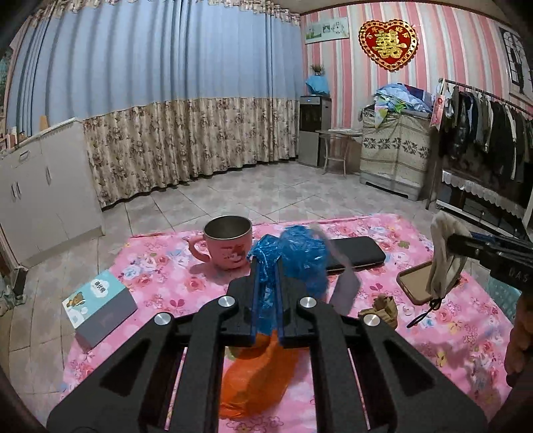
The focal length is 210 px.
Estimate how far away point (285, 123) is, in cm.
281.1
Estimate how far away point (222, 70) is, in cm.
199.5
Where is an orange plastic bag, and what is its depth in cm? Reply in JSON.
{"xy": [260, 372], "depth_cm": 17.3}
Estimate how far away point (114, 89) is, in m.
1.311
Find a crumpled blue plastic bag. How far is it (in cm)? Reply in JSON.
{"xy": [296, 260], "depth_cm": 12.9}
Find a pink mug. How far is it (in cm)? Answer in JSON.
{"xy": [228, 246], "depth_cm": 30.1}
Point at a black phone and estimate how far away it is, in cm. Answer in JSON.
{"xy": [356, 254], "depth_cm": 33.9}
